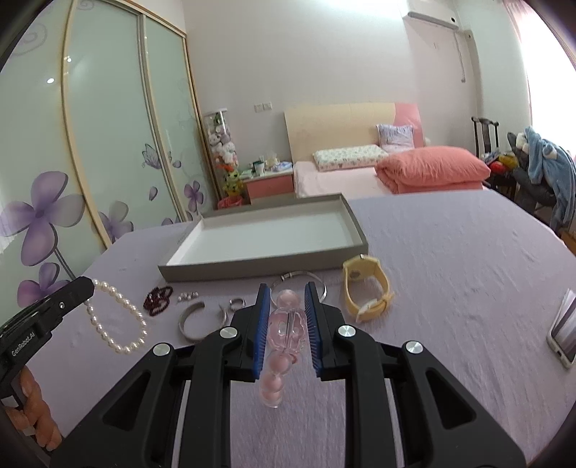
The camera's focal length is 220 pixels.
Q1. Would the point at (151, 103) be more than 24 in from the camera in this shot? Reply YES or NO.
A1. YES

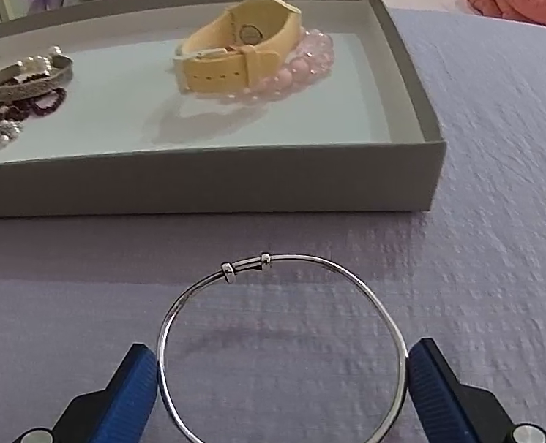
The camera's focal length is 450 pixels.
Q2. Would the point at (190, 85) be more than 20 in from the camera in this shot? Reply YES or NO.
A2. NO

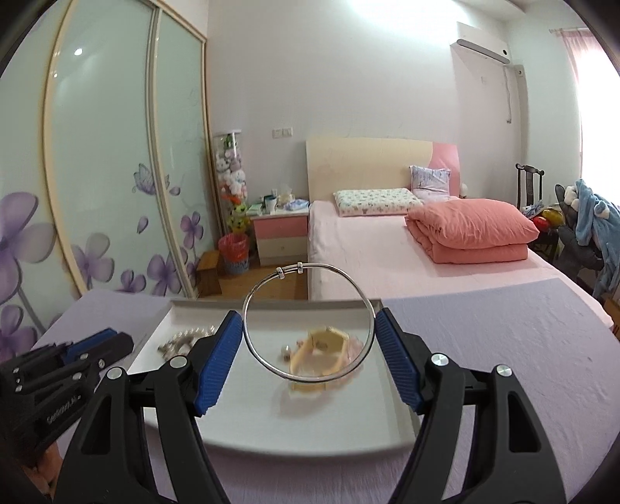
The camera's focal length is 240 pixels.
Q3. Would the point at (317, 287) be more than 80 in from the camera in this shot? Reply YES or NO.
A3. NO

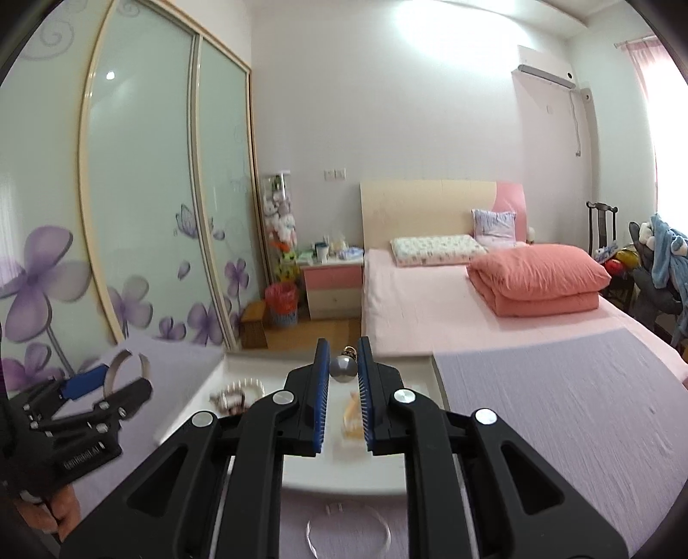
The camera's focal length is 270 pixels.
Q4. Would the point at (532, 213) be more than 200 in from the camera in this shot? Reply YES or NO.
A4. NO

